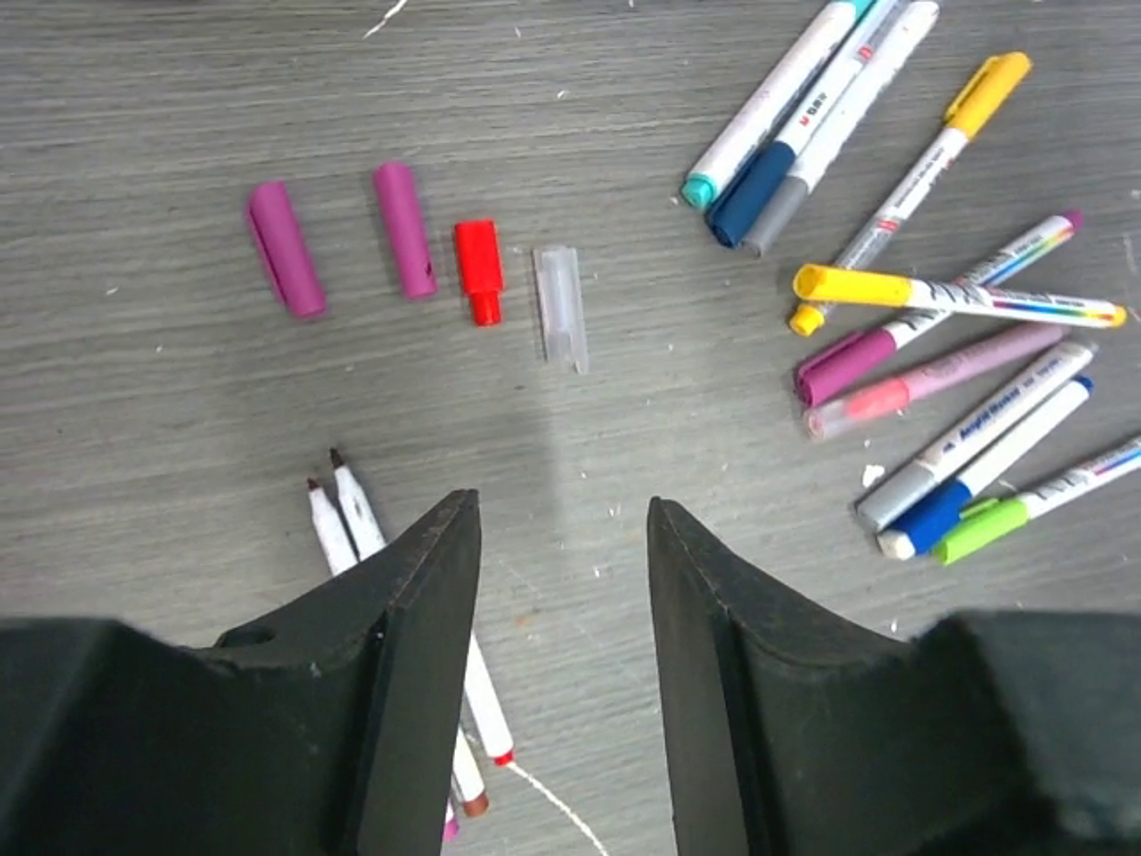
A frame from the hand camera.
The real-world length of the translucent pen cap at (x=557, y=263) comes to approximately 4.0 centimeters.
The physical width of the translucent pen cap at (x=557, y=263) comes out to 1.5 centimeters.
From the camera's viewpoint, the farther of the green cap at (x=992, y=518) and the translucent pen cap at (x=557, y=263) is the green cap.
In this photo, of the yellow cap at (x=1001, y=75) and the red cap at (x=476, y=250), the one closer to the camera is the red cap.
